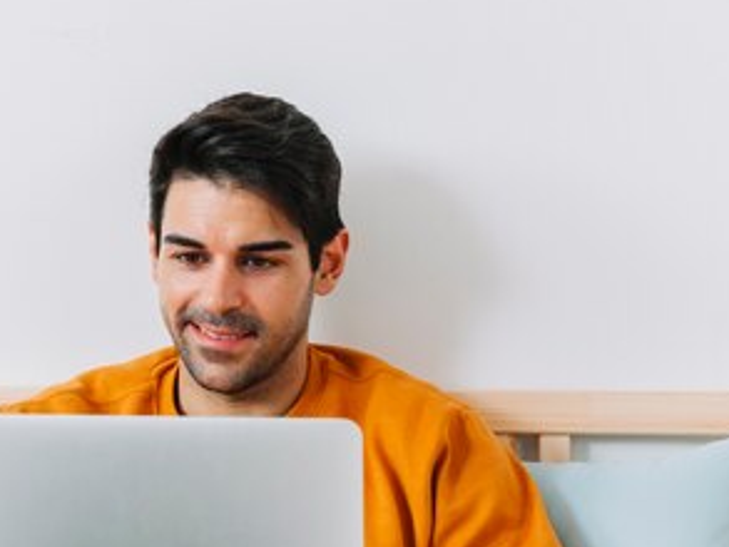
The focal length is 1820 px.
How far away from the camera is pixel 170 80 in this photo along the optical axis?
1972mm

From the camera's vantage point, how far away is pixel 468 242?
1.93 metres

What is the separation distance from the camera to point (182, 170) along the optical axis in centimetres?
175

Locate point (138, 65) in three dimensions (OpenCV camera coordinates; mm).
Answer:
(-246, -225, 1975)

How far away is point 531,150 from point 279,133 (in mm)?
321

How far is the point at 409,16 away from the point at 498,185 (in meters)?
0.21

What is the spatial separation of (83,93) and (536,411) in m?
0.60

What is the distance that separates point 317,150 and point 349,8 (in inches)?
9.9

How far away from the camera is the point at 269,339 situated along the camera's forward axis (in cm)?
170

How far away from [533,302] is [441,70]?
27 centimetres

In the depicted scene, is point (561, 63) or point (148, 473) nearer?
point (148, 473)

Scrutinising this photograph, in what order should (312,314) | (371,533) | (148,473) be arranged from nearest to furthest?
(148,473)
(371,533)
(312,314)

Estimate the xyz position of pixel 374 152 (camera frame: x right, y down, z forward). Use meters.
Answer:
(0.01, -0.13, 1.95)

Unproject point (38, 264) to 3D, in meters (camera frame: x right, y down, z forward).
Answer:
(-0.35, -0.01, 1.97)

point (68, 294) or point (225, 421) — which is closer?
point (225, 421)

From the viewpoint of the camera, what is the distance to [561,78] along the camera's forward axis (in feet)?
6.35

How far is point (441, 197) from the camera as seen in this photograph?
6.35 ft

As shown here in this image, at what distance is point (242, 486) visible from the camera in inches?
46.3

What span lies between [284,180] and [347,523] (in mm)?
598

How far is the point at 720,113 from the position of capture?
1.92 m

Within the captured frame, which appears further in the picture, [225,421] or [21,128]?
[21,128]

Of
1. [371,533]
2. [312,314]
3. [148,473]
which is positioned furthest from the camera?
[312,314]

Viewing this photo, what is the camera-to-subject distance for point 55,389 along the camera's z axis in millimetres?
1767
